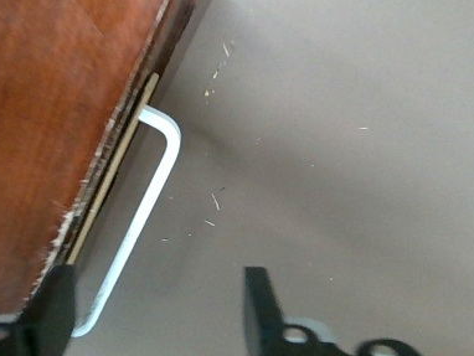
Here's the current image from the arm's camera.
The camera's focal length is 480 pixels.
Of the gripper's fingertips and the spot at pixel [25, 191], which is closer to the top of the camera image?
the spot at pixel [25, 191]

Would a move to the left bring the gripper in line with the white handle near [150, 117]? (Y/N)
Y

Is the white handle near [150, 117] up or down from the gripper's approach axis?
up

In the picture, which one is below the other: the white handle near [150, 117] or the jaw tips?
the jaw tips

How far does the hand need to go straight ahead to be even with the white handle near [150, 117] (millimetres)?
123 millimetres

